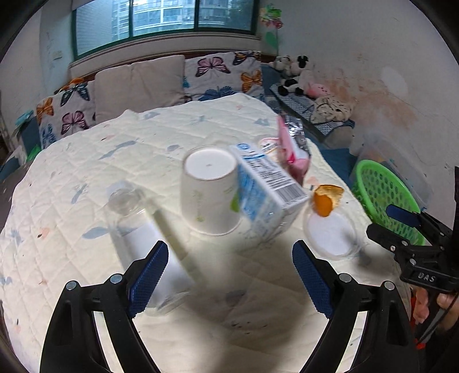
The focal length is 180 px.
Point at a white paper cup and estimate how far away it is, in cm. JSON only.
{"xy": [209, 172], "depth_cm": 15.2}
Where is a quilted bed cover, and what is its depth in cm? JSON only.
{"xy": [249, 315], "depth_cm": 14.4}
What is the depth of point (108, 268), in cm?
16.0
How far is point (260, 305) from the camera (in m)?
0.15
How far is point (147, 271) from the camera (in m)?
0.08
